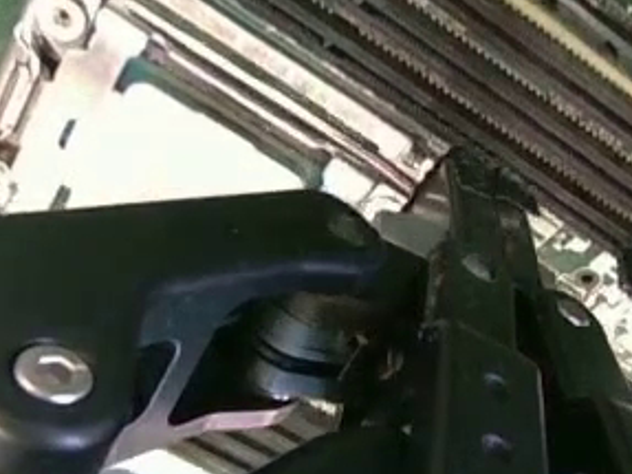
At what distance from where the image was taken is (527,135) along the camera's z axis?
0.518ft

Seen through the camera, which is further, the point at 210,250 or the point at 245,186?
the point at 245,186

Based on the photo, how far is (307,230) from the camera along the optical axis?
0.107m

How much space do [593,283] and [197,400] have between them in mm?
105

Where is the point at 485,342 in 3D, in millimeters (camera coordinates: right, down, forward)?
(19, 12, 96)

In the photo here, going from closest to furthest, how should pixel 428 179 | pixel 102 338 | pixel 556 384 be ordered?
pixel 102 338 < pixel 556 384 < pixel 428 179

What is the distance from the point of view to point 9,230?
0.280ft

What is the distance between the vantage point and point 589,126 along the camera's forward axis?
157 millimetres

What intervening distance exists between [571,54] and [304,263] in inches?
2.91

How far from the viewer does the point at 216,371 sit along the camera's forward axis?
107 mm

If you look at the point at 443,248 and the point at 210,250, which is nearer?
the point at 210,250

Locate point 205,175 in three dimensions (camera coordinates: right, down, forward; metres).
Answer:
(-0.021, -0.012, 0.174)

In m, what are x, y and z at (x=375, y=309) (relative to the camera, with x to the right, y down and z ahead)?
(0.008, 0.009, 0.109)

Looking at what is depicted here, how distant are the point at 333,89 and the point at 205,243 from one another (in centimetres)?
7.4

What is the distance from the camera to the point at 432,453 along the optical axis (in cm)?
7.7

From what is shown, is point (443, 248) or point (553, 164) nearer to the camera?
point (443, 248)

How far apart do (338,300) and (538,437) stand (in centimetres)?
3.2

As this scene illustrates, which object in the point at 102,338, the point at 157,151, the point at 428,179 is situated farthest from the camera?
the point at 157,151

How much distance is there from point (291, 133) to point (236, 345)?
0.068 m

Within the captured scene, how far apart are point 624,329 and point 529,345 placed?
8.2cm

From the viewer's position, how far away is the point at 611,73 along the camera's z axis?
14.8cm

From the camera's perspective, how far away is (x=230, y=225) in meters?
0.101

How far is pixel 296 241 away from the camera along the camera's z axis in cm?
10.4
